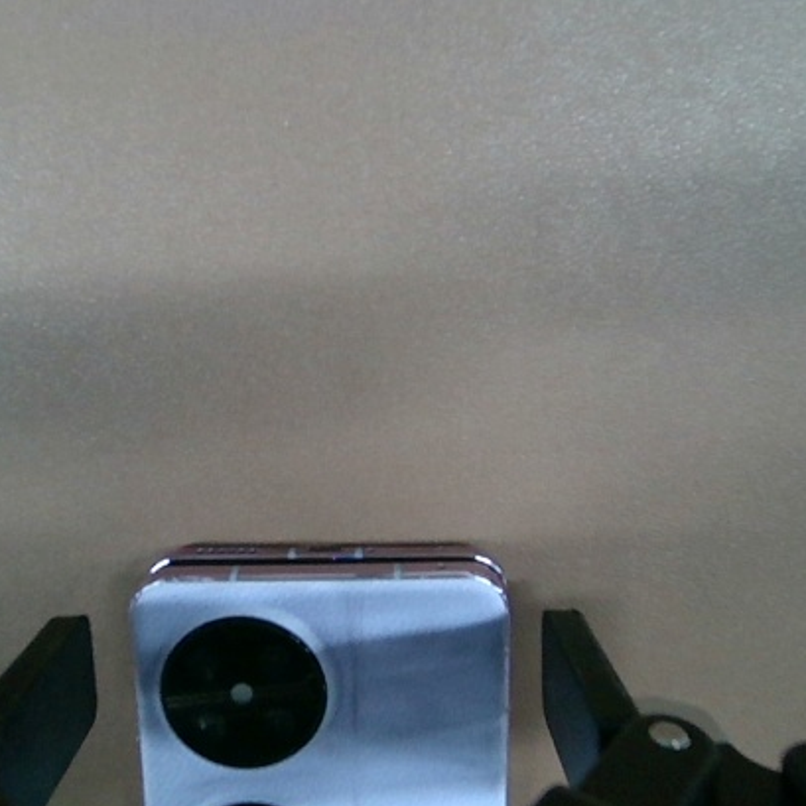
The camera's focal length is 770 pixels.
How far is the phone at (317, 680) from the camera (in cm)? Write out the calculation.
True span ~ 7.0 cm
Edges: (136, 680), (507, 680)
Span in pixels = 507 - 136 = 371 px
Distance from the camera = focal length * true span / span in pixels = 770 * 7.0 / 371 = 14.5 cm
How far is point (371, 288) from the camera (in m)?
0.150
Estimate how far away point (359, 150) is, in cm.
14.7
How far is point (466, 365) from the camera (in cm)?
15.2
